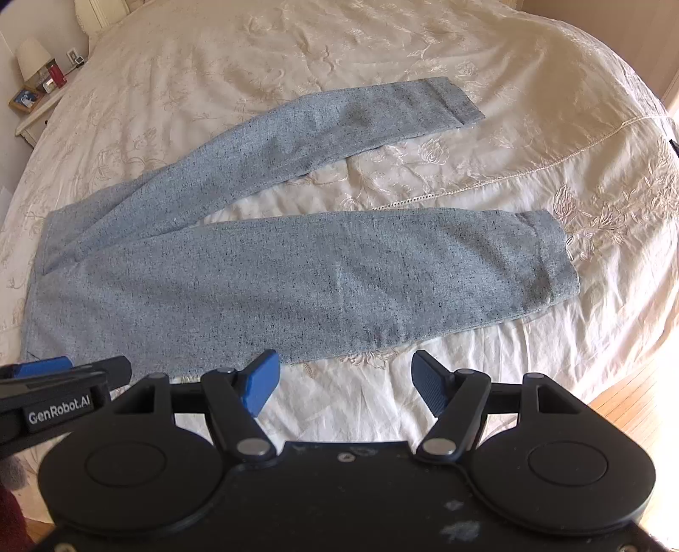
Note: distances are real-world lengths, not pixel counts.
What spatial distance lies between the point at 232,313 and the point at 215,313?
21mm

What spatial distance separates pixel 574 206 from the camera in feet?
1.243

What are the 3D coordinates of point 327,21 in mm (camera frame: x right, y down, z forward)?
(-42, -683, 627)

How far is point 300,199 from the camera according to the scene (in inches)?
15.57

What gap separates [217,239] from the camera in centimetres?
36.4

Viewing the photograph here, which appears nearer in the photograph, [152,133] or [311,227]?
[311,227]

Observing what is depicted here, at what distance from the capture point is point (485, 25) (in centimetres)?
57.1

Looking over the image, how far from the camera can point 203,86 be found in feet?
1.706

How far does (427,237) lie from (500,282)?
0.354 ft

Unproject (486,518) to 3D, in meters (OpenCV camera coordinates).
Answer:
(0.023, 0.039, 0.036)

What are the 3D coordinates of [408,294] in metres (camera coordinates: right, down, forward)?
(0.073, 0.017, 0.349)

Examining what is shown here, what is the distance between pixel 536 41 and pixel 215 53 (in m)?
0.784

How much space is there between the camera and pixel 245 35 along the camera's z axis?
0.619m

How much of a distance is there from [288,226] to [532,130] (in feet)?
1.509

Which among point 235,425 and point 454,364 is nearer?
point 235,425

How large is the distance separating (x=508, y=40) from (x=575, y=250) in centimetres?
56.8

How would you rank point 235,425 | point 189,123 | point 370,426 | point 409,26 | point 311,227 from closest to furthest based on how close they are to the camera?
point 235,425 → point 370,426 → point 311,227 → point 189,123 → point 409,26

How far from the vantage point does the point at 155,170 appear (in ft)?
1.393

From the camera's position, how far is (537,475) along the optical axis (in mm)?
42

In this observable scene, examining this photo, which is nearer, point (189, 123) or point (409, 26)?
point (189, 123)

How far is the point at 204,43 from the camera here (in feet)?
2.051

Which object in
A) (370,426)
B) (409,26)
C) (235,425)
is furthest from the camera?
(409,26)

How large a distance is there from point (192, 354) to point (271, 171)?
0.853ft
